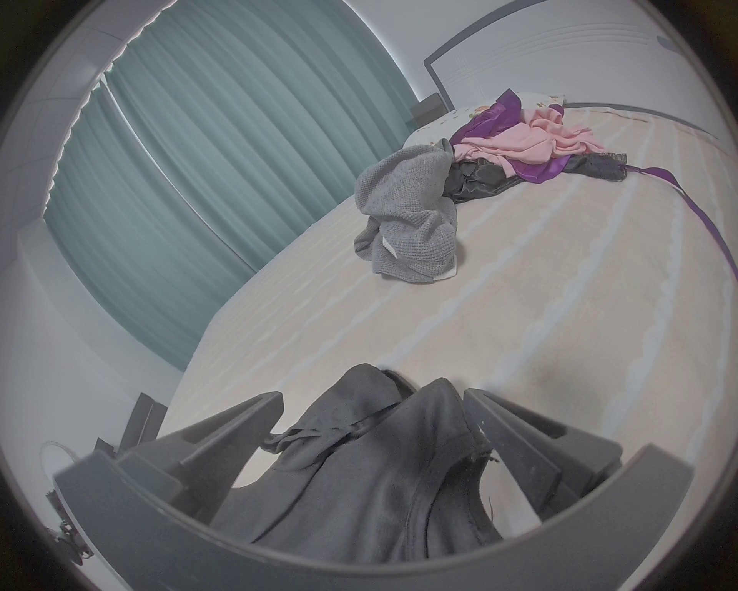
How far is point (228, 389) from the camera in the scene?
31.7 centimetres

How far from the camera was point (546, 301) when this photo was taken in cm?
12.5

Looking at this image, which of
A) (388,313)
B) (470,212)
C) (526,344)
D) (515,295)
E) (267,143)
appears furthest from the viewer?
(267,143)

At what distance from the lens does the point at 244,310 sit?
65.0 centimetres

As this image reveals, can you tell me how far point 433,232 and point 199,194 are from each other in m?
1.586

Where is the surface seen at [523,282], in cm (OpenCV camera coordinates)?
(13.8, -1.2, 14.8)

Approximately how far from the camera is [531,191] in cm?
21.7

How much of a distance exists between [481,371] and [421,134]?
3.306ft

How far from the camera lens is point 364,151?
45.87 inches

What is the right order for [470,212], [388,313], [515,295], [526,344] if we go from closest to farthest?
1. [526,344]
2. [515,295]
3. [388,313]
4. [470,212]

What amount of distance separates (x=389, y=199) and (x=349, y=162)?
1.245 meters

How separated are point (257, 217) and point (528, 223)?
1.465 m

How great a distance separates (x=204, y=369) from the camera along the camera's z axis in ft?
1.680

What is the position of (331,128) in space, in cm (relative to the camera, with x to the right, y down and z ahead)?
(-23.8, -107.6, 103.5)

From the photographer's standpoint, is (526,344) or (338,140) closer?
(526,344)

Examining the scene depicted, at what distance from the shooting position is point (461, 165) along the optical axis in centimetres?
29.7

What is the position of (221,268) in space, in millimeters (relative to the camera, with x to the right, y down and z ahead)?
(-1126, -211, 1306)

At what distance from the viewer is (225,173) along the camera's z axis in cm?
99.6

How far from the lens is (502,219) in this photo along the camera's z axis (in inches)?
8.49

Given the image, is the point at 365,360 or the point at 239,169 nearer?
the point at 365,360

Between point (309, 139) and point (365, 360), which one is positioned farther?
point (309, 139)

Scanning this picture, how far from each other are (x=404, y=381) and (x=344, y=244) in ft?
1.232

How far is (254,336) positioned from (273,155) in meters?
1.216
